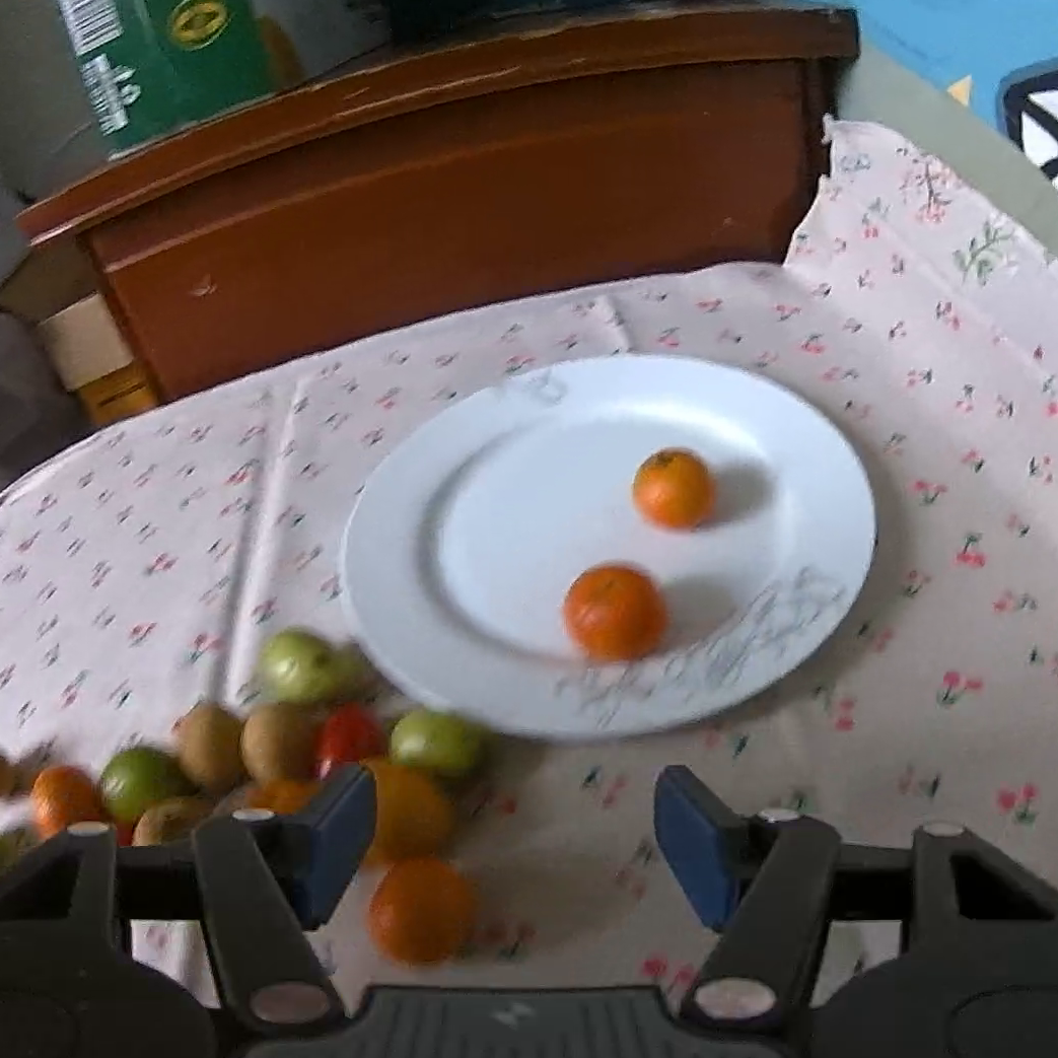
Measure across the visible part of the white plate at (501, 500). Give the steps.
Real span ≈ 20.2 cm
Opposite edges: (343, 591), (872, 502)
Span in the image = √((872 − 343)² + (591 − 502)²) = 536 px
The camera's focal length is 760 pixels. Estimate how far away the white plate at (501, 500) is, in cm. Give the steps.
Depth = focal length × real span ÷ span in the image = 760 × 20.2 ÷ 536 = 28.6 cm
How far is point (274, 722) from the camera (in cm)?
23.6
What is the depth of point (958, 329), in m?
0.283
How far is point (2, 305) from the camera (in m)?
0.518
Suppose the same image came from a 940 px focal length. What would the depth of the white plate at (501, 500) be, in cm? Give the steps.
Depth = focal length × real span ÷ span in the image = 940 × 20.2 ÷ 536 = 35.4 cm
